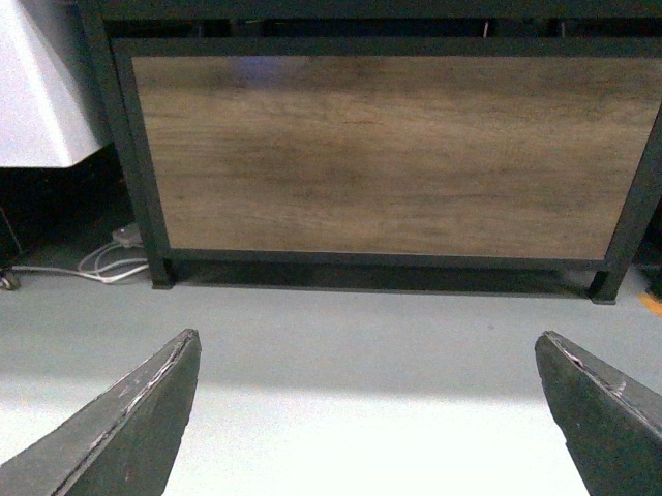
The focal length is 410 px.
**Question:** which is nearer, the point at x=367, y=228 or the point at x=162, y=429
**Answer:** the point at x=162, y=429

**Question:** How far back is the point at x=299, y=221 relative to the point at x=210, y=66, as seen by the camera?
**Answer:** approximately 15cm

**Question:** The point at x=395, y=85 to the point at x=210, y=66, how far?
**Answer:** approximately 32cm

